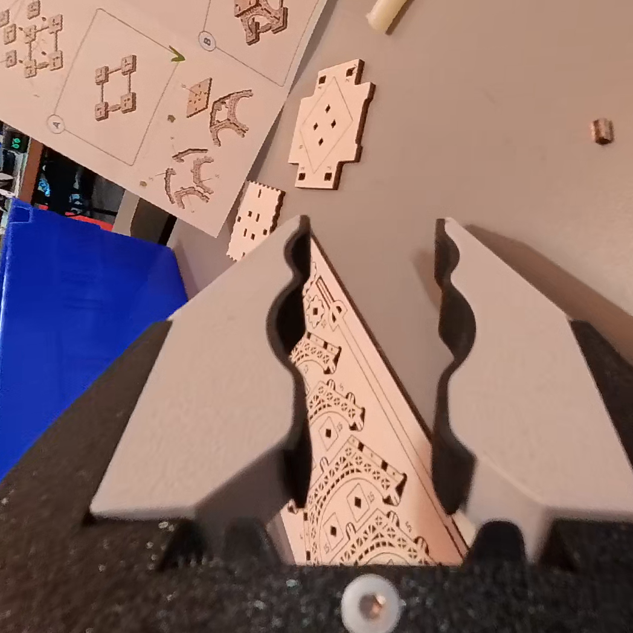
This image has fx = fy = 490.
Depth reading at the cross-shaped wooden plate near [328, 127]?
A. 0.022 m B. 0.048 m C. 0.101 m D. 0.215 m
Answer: D.
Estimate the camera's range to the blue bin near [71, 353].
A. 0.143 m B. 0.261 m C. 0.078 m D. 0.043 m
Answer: B.
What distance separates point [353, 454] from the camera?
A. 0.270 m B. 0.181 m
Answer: B.
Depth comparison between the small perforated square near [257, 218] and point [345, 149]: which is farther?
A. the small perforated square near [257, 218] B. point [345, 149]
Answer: A.
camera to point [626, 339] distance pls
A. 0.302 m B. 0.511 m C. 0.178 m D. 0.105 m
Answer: D.
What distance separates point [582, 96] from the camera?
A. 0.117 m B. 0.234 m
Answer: A.
